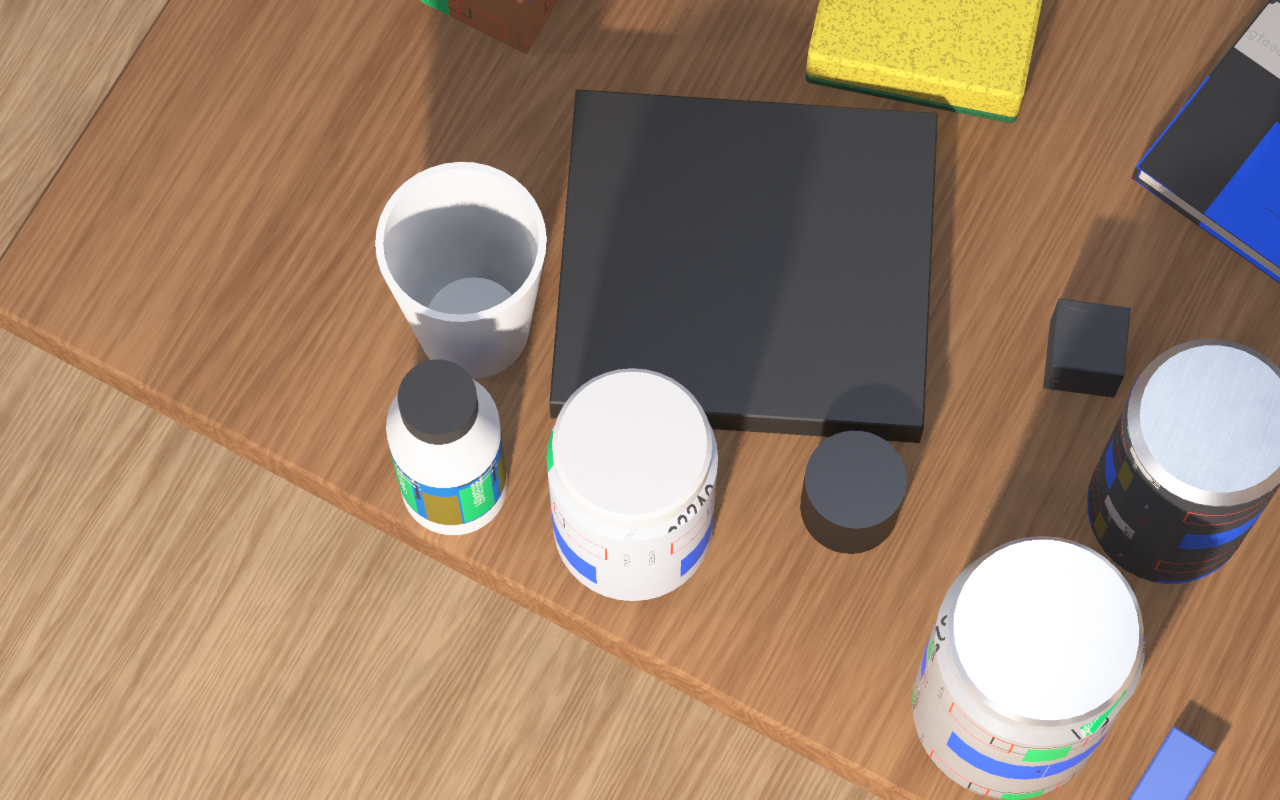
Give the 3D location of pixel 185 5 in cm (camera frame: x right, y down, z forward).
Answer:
(-19.7, -17.1, 137.0)

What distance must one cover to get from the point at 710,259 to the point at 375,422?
15.4 cm

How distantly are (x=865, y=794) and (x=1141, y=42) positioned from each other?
69.1 centimetres

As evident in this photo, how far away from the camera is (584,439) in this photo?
3.891ft

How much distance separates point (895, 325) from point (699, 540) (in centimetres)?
13.1

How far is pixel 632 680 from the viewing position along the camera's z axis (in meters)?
1.948

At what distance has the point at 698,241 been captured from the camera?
131.2 centimetres

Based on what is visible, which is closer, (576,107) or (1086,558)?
(1086,558)

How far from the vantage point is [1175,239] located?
1.336 meters

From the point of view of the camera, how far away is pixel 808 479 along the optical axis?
49.72 inches

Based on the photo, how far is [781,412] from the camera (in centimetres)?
128.9

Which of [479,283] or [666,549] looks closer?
[666,549]

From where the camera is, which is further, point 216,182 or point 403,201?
point 216,182

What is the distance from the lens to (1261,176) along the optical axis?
132.9 cm

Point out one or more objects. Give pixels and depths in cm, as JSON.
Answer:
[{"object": "cylinder", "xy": [852, 492], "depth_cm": 126.1}, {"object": "box", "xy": [751, 259], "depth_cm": 131.0}]

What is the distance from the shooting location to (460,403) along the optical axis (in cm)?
119.2

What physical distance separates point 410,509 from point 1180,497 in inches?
12.42

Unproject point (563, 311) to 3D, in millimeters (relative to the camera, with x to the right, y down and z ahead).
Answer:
(-32, -36, 1303)
